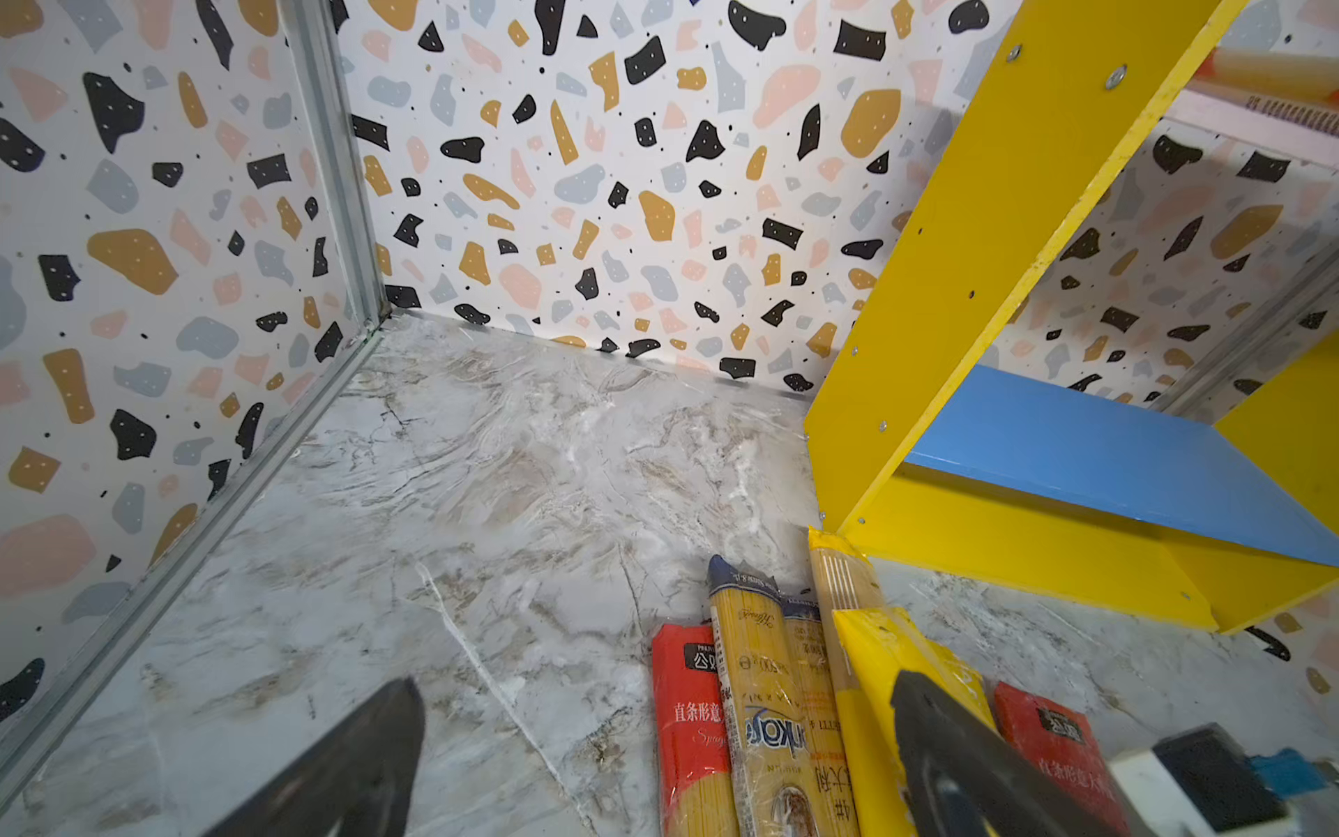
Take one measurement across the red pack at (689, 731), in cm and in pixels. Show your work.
Actual span ≈ 4.9 cm
Edges: (658, 733), (725, 729)
Span in pixels = √((725 − 658)² + (733 − 729)²) = 67 px
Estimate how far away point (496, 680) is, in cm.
36.1
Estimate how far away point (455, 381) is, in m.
0.572
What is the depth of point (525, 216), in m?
0.590
